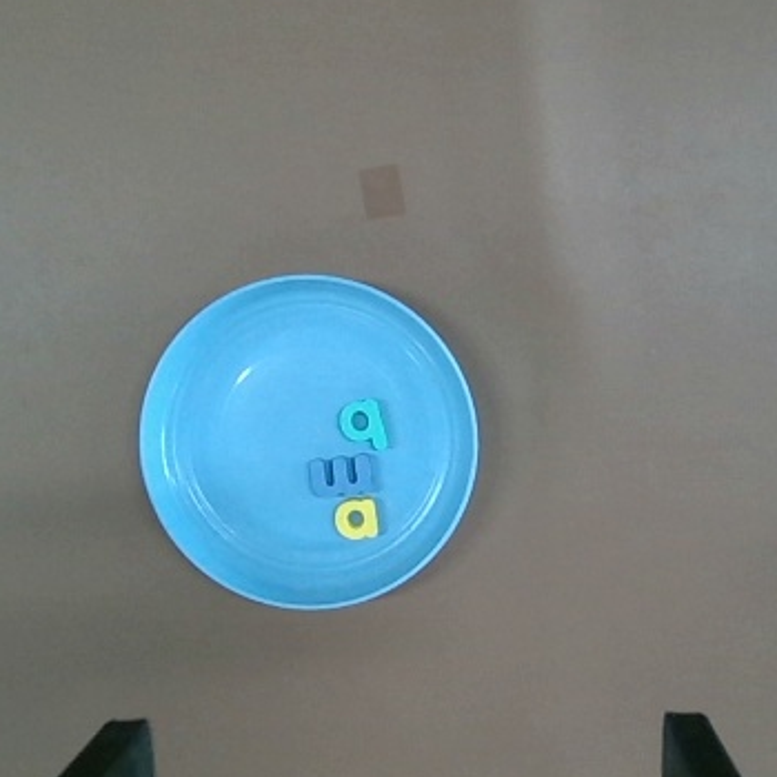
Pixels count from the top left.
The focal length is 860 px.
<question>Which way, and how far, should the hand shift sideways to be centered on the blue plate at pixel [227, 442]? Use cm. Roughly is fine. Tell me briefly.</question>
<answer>Estimate: 14 cm to the left.</answer>
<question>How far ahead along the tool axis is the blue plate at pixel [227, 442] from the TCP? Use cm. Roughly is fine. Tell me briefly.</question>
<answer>36 cm more.</answer>
